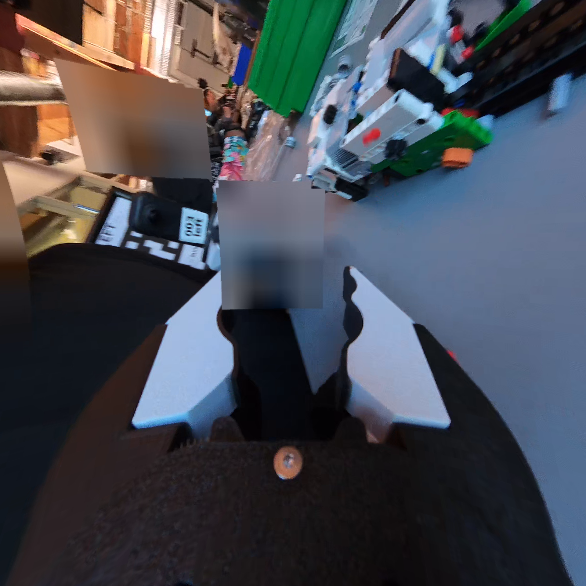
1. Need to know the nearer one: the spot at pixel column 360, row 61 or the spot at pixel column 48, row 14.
The spot at pixel column 360, row 61.
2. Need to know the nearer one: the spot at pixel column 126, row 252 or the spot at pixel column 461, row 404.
The spot at pixel column 461, row 404.
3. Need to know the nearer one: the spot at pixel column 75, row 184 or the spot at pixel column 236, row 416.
The spot at pixel column 236, row 416.
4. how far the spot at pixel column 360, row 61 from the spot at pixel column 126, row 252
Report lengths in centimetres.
About 41.7cm.
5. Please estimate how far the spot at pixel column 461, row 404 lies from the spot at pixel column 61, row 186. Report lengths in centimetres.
About 423.8cm.
